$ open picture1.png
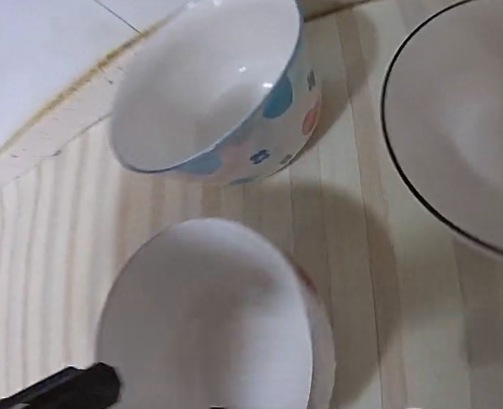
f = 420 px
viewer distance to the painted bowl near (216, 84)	24.5 cm
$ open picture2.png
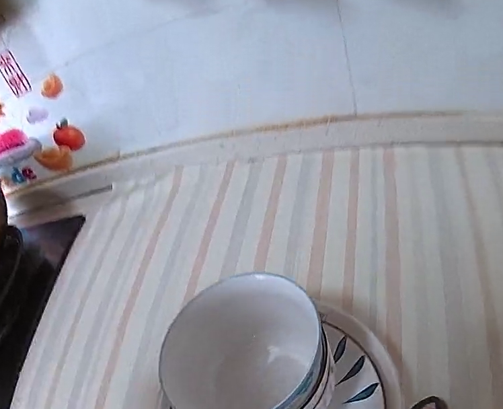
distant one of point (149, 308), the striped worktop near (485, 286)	Point (149, 308)
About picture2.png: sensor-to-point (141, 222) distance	55.0 cm
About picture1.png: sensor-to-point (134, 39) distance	25.7 cm
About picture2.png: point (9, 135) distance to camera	60.4 cm
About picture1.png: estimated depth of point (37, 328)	29.0 cm
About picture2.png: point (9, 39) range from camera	47.7 cm
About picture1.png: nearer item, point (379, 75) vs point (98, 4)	Point (379, 75)
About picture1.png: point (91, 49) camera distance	26.0 cm
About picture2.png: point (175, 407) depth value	21.6 cm
